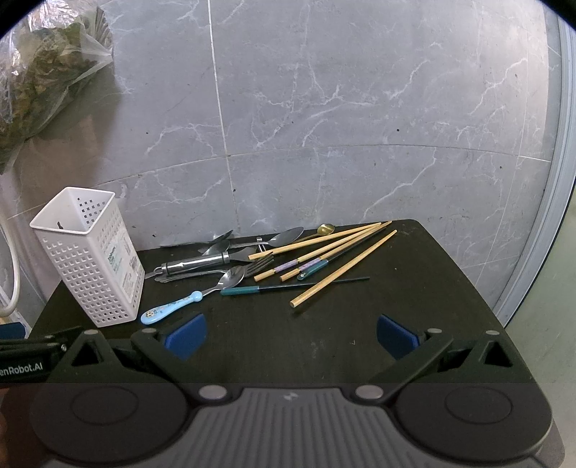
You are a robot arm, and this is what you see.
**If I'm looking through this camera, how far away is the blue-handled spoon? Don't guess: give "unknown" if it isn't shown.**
Close to 30.8 centimetres.

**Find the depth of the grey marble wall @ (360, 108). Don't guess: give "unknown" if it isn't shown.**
33.1 centimetres or so.

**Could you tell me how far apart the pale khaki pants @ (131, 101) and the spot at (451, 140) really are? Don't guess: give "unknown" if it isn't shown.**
unknown

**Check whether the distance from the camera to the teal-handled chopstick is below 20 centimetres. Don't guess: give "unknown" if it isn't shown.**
No.

